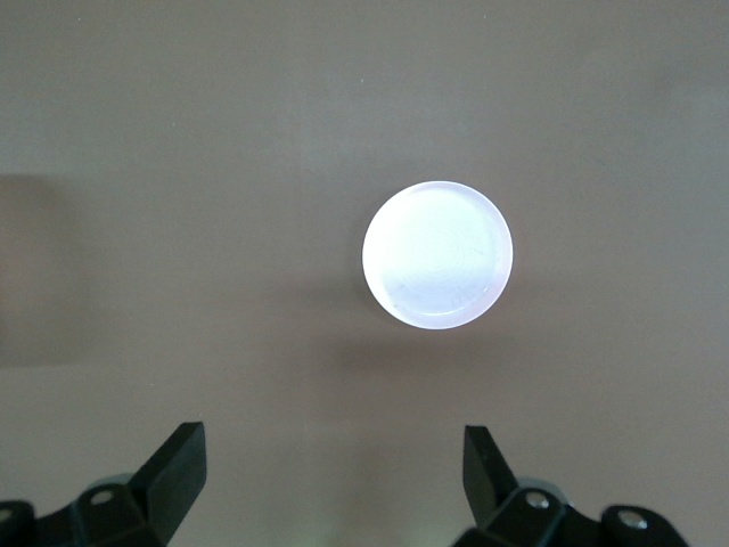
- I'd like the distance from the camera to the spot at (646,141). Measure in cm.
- Depth: 53.5 centimeters.
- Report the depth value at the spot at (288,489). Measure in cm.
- Close to 62.6 centimeters.
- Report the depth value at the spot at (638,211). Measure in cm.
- Roughly 54.9 centimeters from the viewpoint.
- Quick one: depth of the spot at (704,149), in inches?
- It's 21.0 inches away.
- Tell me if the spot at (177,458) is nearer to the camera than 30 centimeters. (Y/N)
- Y
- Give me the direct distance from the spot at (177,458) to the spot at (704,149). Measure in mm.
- I get 654 millimeters.
